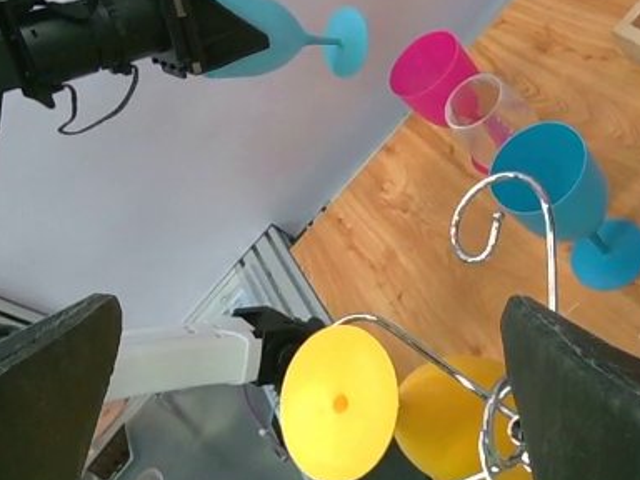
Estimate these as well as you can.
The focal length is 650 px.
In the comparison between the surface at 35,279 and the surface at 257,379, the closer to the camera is the surface at 257,379.
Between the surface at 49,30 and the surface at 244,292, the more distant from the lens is the surface at 244,292.
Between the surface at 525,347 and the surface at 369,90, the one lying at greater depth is the surface at 369,90.
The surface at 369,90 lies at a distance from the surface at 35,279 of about 535 millimetres.
